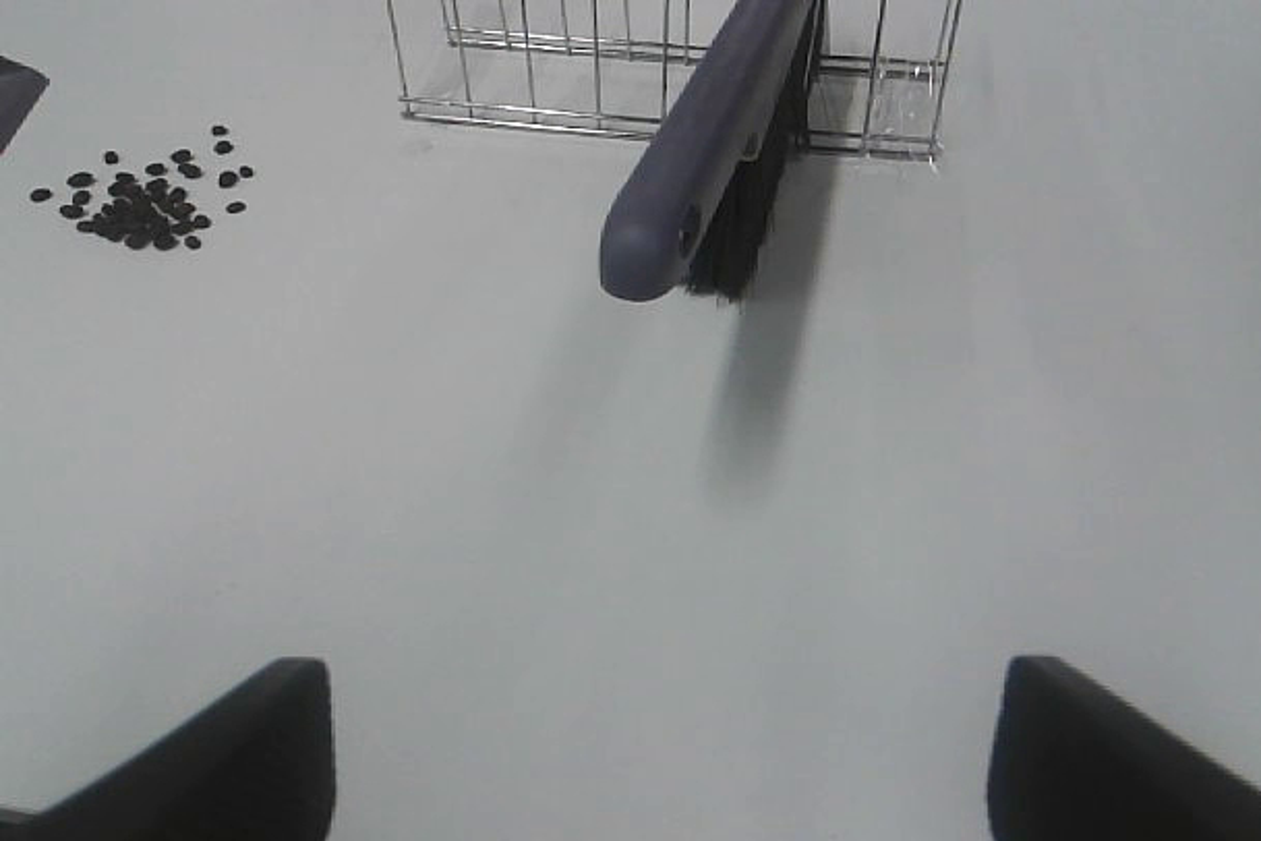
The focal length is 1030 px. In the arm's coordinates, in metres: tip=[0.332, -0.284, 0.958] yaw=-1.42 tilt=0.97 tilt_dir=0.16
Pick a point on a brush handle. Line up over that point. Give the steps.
Brush handle: pixel (655, 226)
Where the gripper would land: below the picture
Gap right in the picture ≈ 0.000 m
Gap up in the picture ≈ 0.203 m
Picture right, in the arm's axes = (cos(yaw), sin(yaw)) = (cos(-1.42), sin(-1.42)) = (0.150, -0.989)
Picture up, in the arm's axes = (-sin(yaw), cos(yaw)) = (0.989, 0.150)
Move = gap right × picture right + gap up × picture up = 0.000 × (0.150, -0.989) + 0.203 × (0.989, 0.150) = (0.201, 0.030) m
Target = tip + move = (0.332, -0.284) + (0.201, 0.030) = (0.533, -0.254) m
Distance to move = √(0.201² + 0.030²) = 0.203 m
Lined up to begin with (within 0.02 m)? 0.203 ≥ 0.02, so no
